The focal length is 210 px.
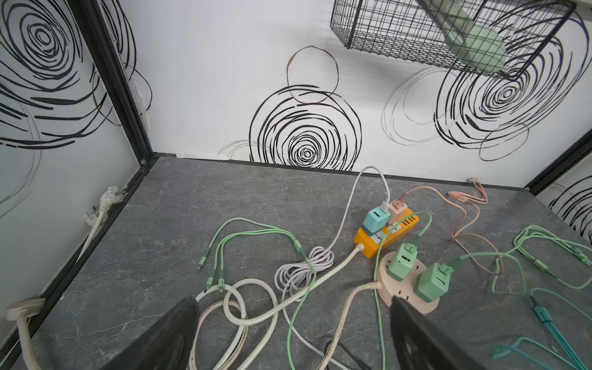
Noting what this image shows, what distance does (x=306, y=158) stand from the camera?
61.0 cm

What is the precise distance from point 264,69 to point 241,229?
335mm

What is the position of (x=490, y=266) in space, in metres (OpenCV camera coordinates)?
(0.415, 0.155, 0.436)

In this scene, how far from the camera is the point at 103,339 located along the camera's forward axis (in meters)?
0.27

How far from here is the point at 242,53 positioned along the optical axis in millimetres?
446

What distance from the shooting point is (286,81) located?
0.48 m

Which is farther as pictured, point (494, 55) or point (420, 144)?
point (420, 144)

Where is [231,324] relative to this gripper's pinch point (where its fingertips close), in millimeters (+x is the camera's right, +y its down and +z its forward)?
(-90, 133, 204)

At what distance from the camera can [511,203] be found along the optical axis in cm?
59.9

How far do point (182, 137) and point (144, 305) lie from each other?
1.281 ft

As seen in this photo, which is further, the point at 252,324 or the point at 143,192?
the point at 143,192

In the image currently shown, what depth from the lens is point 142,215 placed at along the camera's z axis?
1.317ft

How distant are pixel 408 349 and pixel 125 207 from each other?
502mm

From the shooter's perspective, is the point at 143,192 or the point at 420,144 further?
the point at 420,144

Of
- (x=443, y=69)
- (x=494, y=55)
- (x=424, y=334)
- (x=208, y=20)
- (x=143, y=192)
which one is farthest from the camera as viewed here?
(x=443, y=69)

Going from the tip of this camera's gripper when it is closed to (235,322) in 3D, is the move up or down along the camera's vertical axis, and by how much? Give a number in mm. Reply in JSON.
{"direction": "down", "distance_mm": 121}

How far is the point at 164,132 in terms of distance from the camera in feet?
1.78

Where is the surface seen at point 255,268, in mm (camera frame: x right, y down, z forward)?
(-67, 130, 362)

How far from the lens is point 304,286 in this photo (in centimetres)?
35.0

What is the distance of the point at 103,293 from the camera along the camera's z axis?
11.95 inches

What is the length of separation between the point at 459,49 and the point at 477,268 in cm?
39.4

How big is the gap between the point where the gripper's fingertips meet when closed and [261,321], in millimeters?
236

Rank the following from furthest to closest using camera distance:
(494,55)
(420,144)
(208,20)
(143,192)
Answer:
(420,144) → (143,192) → (208,20) → (494,55)

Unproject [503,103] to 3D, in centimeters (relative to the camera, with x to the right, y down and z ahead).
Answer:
(53.1, -20.0, 52.3)

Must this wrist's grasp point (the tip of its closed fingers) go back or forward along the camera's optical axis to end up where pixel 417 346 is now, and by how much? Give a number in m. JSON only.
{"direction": "back", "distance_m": 0.022}

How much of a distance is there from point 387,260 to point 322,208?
0.17m

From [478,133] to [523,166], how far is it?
0.23 meters
